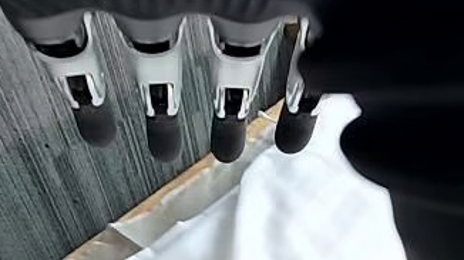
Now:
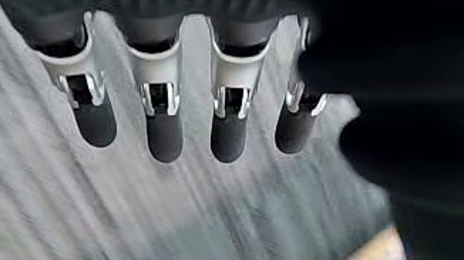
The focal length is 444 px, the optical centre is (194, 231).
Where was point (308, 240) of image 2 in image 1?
[111, 191]
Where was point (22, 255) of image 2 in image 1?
out of view
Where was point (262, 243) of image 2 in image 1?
[66, 191]
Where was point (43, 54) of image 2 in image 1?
on the gripper
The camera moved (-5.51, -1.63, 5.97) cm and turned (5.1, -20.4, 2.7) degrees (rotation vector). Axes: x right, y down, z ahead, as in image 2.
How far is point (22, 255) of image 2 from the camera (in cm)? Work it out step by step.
In image 1: out of view, so can't triangulate
Depth ≈ 59.0 cm
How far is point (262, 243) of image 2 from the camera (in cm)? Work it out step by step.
In image 1: (66, 191)
Lens distortion: small
Without the rotation = (66, 191) rotated by (-5.1, 20.4, -2.7) degrees = (227, 234)
Parallax in x = 227 − 262 = -35 px
Pixels from centre = 227 − 194 = 33 px
Depth = (focal length × move right − pixels from centre × move ahead) ÷ parallax = (444 × (-5.51) − 33 × 5.97) ÷ (-35) = (-2446.44 − 197.01) ÷ (-35) = -2643.45 ÷ (-35) = 75.5 cm
